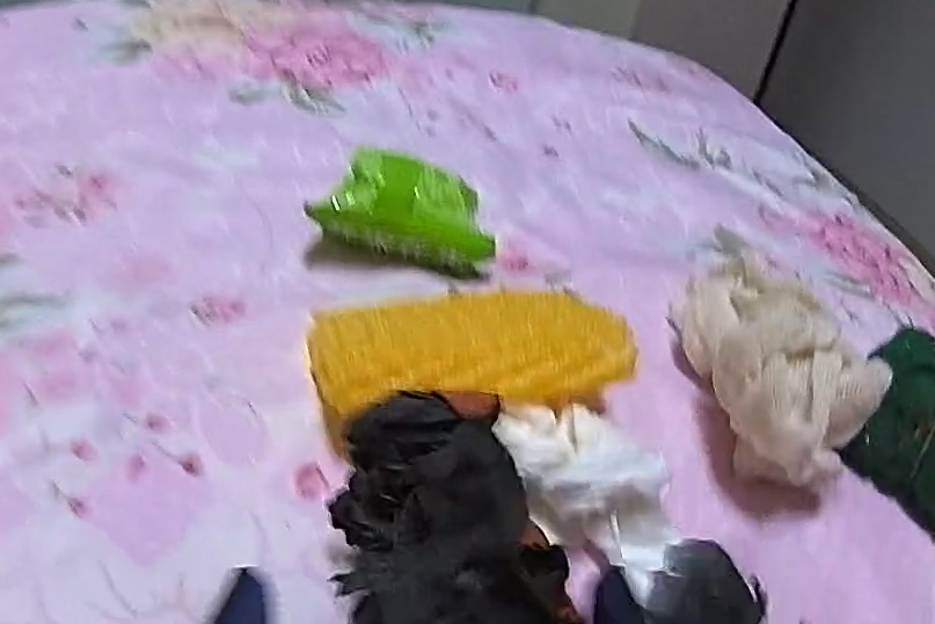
1. If the aim is to nudge the white tissue wad seen at column 587, row 476 so it ends up nearer the cream cloth wad seen at column 767, row 360, should the gripper contact the white tissue wad seen at column 587, row 476 on its left or right side from the camera's perspective?
Options: left | right
left
2. If the cream cloth wad seen at column 767, row 360 and the yellow ridged sponge were packed in a box in reverse order from how the photo shows them, which side would the yellow ridged sponge be on, left or right?
Options: right | left
right
3. With only leftward moves allowed in the camera's view, which of the green wrapper or the white tissue wad seen at column 587, row 476 should be moved to close the gap between them?
Options: the green wrapper | the white tissue wad
the white tissue wad
